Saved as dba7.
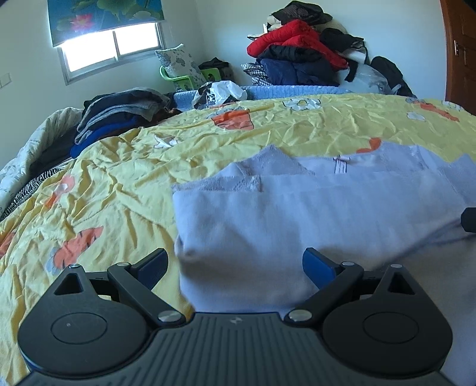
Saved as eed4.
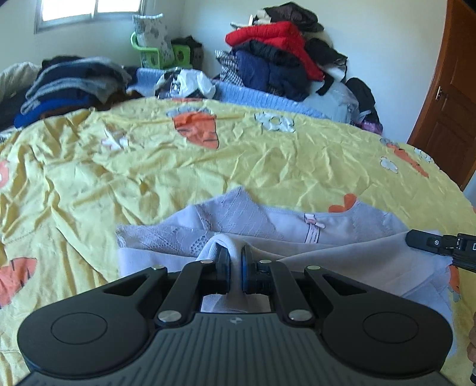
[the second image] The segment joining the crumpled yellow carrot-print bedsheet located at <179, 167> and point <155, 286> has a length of 22.8 cm.
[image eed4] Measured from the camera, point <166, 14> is 168.4 cm away.
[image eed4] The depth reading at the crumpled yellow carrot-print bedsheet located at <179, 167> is 28.8 cm.
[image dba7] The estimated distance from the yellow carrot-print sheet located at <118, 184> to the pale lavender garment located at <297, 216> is 26.2 cm.
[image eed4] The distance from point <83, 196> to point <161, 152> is 12.7 cm.
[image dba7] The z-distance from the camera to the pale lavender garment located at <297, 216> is 19.3 cm.
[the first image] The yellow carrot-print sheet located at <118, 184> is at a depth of 30.7 cm.
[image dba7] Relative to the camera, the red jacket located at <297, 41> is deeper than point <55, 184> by 67.3 cm.
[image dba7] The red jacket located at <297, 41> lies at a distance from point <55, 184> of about 142.4 cm.
